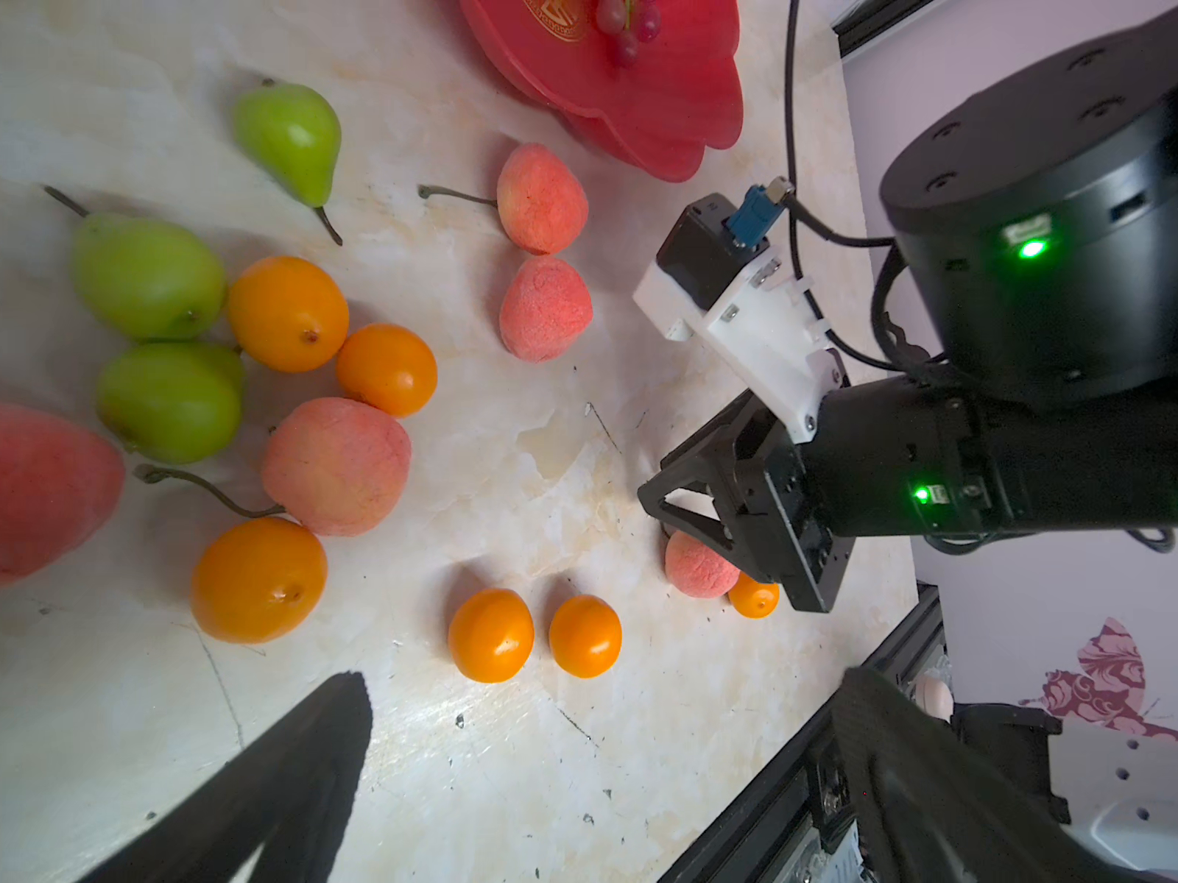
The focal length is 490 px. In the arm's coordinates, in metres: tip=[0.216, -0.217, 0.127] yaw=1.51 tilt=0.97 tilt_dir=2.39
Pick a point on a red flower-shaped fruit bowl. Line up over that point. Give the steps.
Red flower-shaped fruit bowl: at (656, 100)
Going straight down, the gripper lands at: (370, 627)
Offset right in the picture ≈ 0.140 m
Offset up in the picture ≈ 0.285 m
Picture right, in the arm's axes = (cos(yaw), sin(yaw)) = (cos(1.51), sin(1.51)) = (0.061, 0.998)
Picture up, in the arm's axes = (-sin(yaw), cos(yaw)) = (-0.998, 0.061)
Move = offset right · picture right + offset up · picture up = 0.140 · (0.061, 0.998) + 0.285 · (-0.998, 0.061) = (-0.276, 0.157) m
Target = tip + move = (0.216, -0.217) + (-0.276, 0.157) = (-0.060, -0.060) m
Distance to move = √((-0.276)² + 0.157²) = 0.318 m
Already lined up (within 0.02 m)? 0.318 ≥ 0.02, so no
